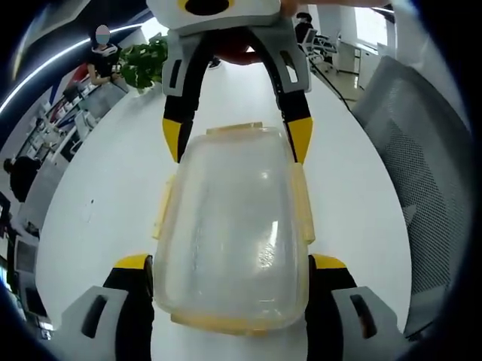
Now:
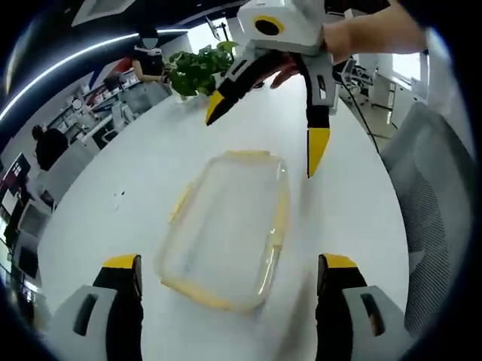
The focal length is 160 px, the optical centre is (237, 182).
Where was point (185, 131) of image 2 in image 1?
[144, 124]
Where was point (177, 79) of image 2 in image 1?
[129, 73]
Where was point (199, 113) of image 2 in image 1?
[157, 104]
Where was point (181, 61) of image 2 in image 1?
[131, 54]
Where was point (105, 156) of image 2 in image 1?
[74, 168]
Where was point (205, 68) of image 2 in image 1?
[156, 56]
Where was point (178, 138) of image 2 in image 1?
[138, 131]
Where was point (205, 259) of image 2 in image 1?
[181, 253]
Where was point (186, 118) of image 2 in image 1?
[145, 111]
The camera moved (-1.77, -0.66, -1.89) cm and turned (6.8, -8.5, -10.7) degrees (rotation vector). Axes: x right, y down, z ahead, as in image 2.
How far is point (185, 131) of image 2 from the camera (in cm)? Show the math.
In image 1: (144, 124)
Lens distortion: too large to triangulate
Depth ≈ 48.0 cm
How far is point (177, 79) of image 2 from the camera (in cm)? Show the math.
In image 1: (129, 73)
Lens distortion: too large to triangulate
Depth ≈ 52.1 cm
